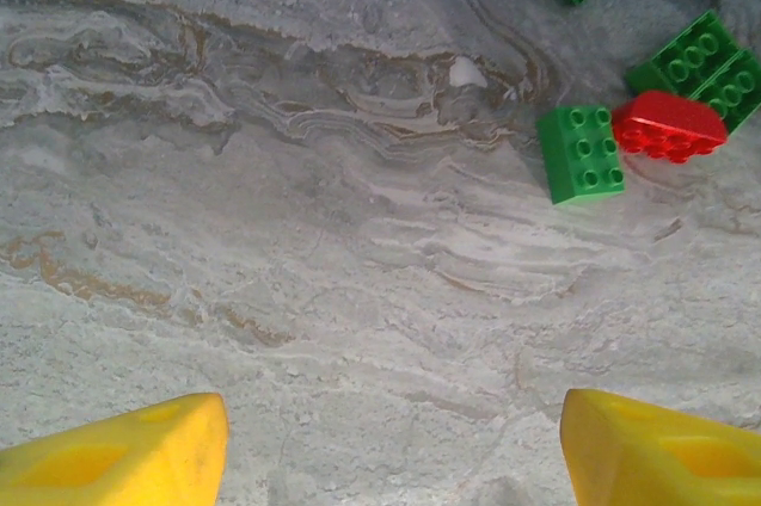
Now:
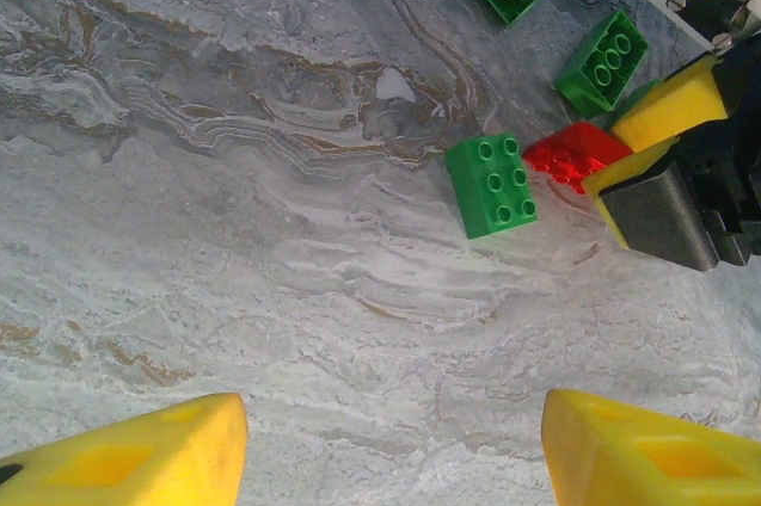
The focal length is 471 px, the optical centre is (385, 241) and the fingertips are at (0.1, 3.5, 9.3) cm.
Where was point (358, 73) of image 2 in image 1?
[432, 63]
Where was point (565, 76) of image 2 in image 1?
[641, 52]
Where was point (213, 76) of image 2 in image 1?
[302, 75]
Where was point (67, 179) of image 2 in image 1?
[187, 170]
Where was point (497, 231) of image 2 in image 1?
[581, 199]
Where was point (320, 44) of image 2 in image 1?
[396, 39]
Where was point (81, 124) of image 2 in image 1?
[197, 123]
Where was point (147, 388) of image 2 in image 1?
[256, 348]
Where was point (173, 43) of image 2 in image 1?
[269, 49]
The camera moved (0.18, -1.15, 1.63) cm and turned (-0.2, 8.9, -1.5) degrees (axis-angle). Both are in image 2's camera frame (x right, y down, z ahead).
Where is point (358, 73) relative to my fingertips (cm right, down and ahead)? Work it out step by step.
Match in image 1: (432, 63)
Lens distortion: small
With the camera's turn undone = (432, 63) rotated by (0.2, -8.9, 1.5) degrees = (363, 62)
Parallax in y = 62 - 73 = -11 px
Pixels from centre = 62 - 241 = -179 px
Depth = (focal length · move down - pixels from centre · move ahead) / parallax = (471 · (-1.15) - (-179) · 1.63) / (-11) = (-541.65 - (-291.77)) / (-11) = -249.88 / (-11) = 22.7 cm
Right of the camera = (x - centre x) · depth / focal length = (358 - 385) · 22.7 / 471 = -1.3 cm
Down from the camera = (y - centre y) · depth / focal length = (73 - 241) · 22.7 / 471 = -8.1 cm
Offset = (right, down, depth) - fingertips = (-1.3, -8.1, 22.7) - (0.1, 3.5, 9.3) = (-1.4, -11.6, 13.4) cm
Between the fingers? no
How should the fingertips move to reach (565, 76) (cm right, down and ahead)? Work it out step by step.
Match in image 1: (641, 52)
Lens distortion: small
With the camera's turn undone = (641, 52) rotated by (0.2, -8.9, 1.5) degrees = (558, 68)
Parallax in y = 68 - 76 = -8 px, too small to triangulate
Depth by eye ≈ 27.3 cm
Right of the camera ≈ 10.5 cm
Down from the camera ≈ -9.7 cm
Offset = (right, down, depth) - fingertips = (10.5, -9.7, 27.3) - (0.1, 3.5, 9.3) = (10.4, -13.2, 18.0) cm
Between the fingers? no
